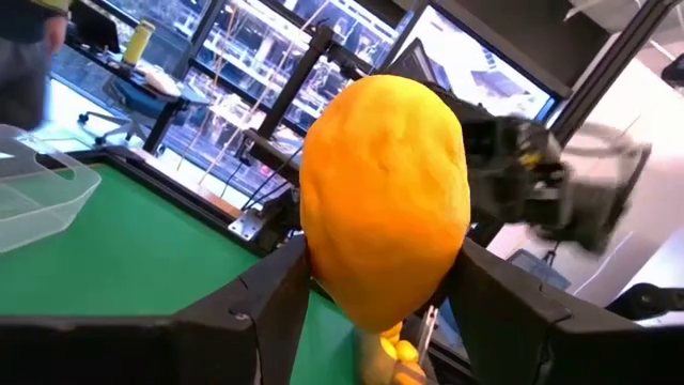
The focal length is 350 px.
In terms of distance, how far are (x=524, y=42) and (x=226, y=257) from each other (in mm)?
3544

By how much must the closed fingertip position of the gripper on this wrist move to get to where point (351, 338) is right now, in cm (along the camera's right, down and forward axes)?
(0.1, 25.0, 54.2)

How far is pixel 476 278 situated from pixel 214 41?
3638 mm

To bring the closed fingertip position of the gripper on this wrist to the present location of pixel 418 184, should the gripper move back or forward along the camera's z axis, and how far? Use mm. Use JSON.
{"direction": "back", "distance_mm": 21}

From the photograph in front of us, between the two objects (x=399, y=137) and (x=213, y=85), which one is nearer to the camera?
(x=399, y=137)

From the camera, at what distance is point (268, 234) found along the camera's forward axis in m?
0.72

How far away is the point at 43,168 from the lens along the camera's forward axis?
0.47 m

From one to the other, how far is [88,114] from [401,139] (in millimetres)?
3554

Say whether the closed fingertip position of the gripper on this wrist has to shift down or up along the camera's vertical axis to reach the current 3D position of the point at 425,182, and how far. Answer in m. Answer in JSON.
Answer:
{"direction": "up", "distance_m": 0.023}

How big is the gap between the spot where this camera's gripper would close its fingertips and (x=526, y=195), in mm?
246

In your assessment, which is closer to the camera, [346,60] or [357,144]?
[357,144]

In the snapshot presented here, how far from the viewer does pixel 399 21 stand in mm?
3159

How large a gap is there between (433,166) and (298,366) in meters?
0.49

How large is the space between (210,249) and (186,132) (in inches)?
119.64

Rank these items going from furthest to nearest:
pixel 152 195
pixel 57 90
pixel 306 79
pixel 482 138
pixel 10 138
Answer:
pixel 57 90, pixel 306 79, pixel 152 195, pixel 10 138, pixel 482 138

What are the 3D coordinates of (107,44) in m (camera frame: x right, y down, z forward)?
(-1.336, -0.851, 1.921)

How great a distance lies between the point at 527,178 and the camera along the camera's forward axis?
303 millimetres

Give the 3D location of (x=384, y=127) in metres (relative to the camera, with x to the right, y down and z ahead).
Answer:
(0.010, -0.018, 0.091)

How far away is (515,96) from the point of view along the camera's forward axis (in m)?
3.44

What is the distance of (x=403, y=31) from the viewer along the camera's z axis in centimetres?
314.7

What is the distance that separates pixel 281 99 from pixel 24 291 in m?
0.87

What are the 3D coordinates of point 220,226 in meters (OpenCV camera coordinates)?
(-0.256, 0.062, 0.710)

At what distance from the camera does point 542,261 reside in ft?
8.51

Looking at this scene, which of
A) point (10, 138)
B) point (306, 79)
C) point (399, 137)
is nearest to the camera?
point (399, 137)

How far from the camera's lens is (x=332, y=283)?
100mm

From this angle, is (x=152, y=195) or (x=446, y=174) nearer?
(x=446, y=174)

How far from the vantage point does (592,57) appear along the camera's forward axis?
3256 millimetres
